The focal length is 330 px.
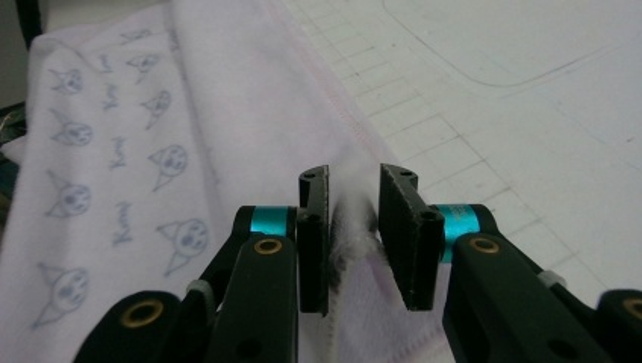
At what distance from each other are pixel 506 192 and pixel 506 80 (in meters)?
0.083

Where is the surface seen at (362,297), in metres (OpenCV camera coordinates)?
(0.013, 0.035, 0.099)

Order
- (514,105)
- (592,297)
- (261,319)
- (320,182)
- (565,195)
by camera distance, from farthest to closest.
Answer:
(514,105)
(565,195)
(592,297)
(320,182)
(261,319)

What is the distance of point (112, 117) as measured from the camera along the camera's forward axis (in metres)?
0.224

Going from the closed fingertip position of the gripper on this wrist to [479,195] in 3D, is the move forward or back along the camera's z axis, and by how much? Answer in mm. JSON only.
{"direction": "forward", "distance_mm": 48}

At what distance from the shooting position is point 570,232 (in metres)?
0.146

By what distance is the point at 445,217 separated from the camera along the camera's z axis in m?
0.080

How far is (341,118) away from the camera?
7.10 inches

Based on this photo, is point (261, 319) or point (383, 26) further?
point (383, 26)

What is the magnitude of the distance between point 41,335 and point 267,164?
125mm

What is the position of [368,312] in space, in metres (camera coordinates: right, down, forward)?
(0.015, 0.040, 0.099)

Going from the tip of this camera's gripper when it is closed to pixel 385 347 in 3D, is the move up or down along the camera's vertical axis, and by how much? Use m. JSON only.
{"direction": "down", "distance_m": 0.043}

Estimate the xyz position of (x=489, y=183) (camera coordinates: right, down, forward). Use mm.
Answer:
(84, 1, 163)

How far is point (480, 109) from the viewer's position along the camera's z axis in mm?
191

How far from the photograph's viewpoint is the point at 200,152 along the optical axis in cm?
19.7

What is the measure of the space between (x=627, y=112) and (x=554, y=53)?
0.057 m

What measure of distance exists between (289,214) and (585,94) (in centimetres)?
20.1

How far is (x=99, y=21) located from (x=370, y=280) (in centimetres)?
35.0

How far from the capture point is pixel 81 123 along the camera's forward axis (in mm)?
224

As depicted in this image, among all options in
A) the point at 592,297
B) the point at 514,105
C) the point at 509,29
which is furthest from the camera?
the point at 509,29

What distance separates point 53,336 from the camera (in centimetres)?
14.4

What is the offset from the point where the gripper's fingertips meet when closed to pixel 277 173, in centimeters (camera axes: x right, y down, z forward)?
(-3.0, -1.1, 5.4)

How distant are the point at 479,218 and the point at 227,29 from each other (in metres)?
0.238

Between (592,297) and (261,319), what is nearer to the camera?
(261,319)

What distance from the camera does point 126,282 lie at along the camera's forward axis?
15.5cm

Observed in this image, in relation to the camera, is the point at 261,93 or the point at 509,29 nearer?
the point at 261,93

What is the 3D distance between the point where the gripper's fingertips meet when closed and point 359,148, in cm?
5.7
